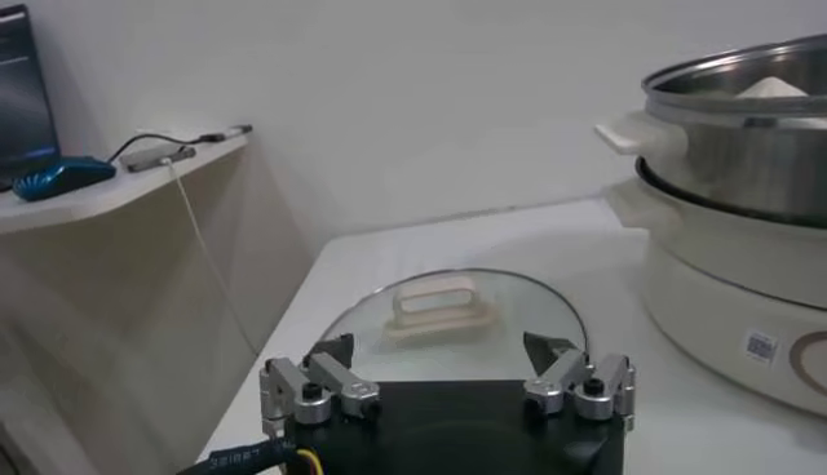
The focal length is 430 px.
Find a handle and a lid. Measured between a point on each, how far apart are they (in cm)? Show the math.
Handle: at (638, 136), depth ≈ 30.5 cm
Lid: at (437, 327), depth ≈ 42.5 cm
Difference in the image plane ≈ 21.4 cm
Depth difference = 42.5 − 30.5 = 12.0 cm
Distance = √(difference in the image plane² + depth difference²) = √(21.4² + 12.0²) = 24.5 cm
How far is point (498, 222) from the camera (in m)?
0.694
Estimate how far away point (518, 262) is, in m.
0.568
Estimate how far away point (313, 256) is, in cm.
80.4
